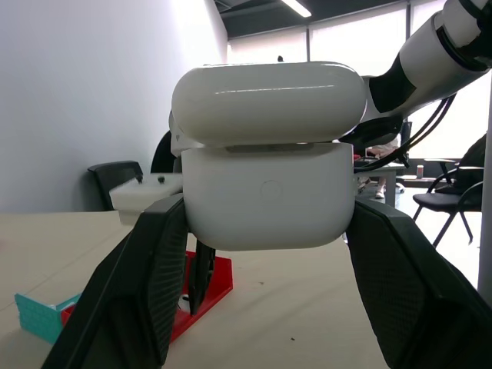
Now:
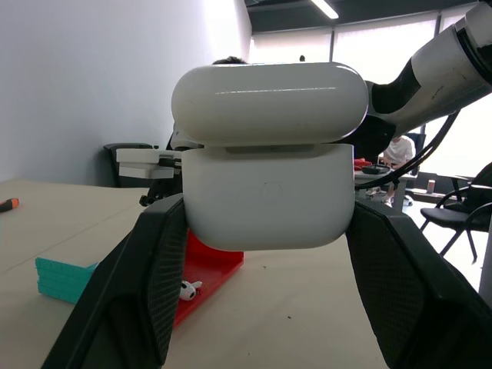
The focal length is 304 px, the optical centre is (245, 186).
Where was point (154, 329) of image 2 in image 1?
on the gripper
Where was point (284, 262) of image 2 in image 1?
[279, 275]
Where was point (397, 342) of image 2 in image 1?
on the gripper
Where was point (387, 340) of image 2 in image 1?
on the gripper
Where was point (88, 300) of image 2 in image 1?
on the gripper
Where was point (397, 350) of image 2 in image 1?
on the gripper
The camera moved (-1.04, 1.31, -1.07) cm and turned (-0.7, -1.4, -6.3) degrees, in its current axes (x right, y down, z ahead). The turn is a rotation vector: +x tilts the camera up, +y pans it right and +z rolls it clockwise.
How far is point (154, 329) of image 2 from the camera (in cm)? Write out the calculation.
Match in image 1: it moves with the camera, so can't triangulate
Depth by eye ≈ 6.4 cm
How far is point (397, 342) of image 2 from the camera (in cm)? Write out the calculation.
Match in image 1: it moves with the camera, so can't triangulate
Depth by eye ≈ 6.7 cm
